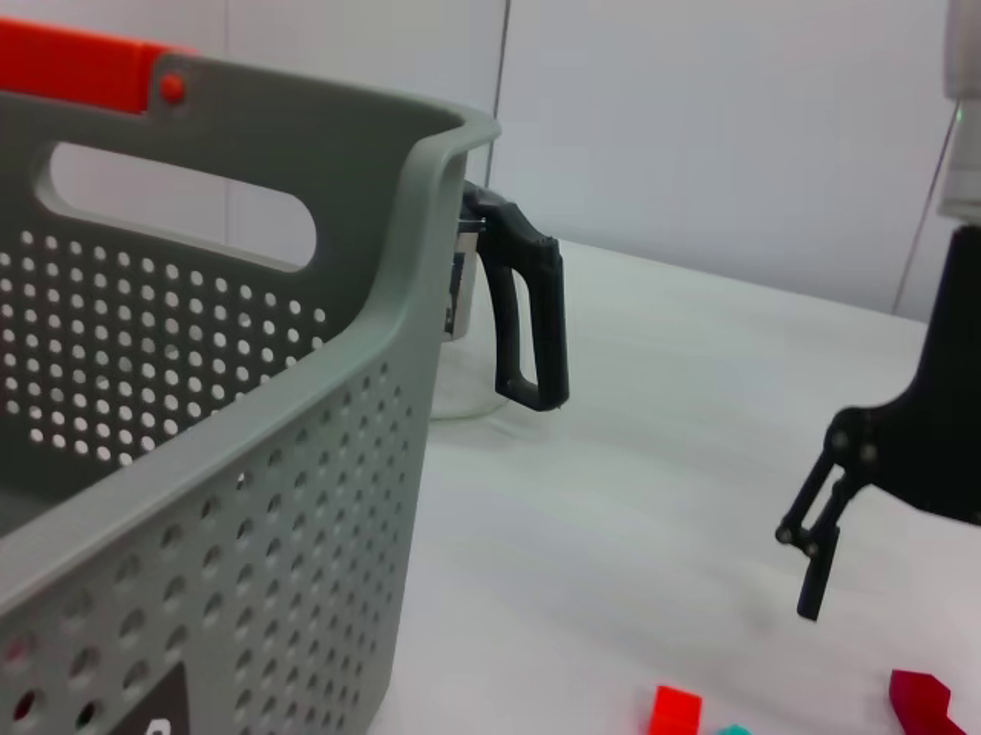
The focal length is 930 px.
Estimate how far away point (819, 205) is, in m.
0.805
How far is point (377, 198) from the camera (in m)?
0.287
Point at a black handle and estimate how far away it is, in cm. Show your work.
Location: (509, 244)
Edge pixels: (508, 202), (543, 411)
Size in the image = √((543 − 508)² + (411 − 202)²) = 212 px
Physical size ≈ 10.9 cm
Depth = focal length × physical size / size in the image = 930 × 10.9 / 212 = 47.8 cm
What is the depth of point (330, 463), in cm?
20.6
